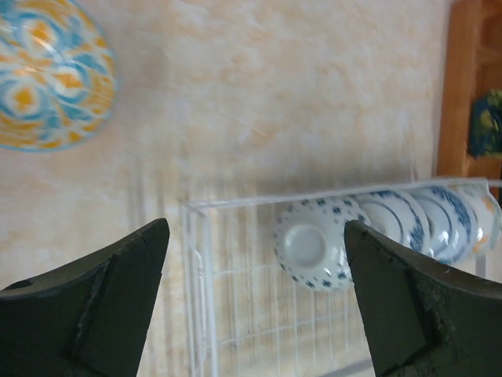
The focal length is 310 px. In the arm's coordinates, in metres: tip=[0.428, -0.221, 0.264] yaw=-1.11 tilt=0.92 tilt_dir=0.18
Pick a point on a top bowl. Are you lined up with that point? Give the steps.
Top bowl: pixel (58, 82)
Spot straight below the gripper: (191, 205)
Gap right in the picture: about -0.126 m
Gap up in the picture: about 0.114 m
Picture right, in the arm's axes = (cos(yaw), sin(yaw)) = (cos(-1.11), sin(-1.11)) = (0.445, -0.896)
Picture up, in the arm's axes = (-sin(yaw), cos(yaw)) = (0.896, 0.445)
Move = gap right * picture right + gap up * picture up = -0.126 * (0.445, -0.896) + 0.114 * (0.896, 0.445) = (0.046, 0.164) m
Target = tip + move = (0.428, -0.221) + (0.046, 0.164) = (0.474, -0.057) m
Length of the move = sqrt(0.046^2 + 0.164^2) = 0.170 m
Lined up (within 0.02 m)? 0.170 >= 0.02, so no
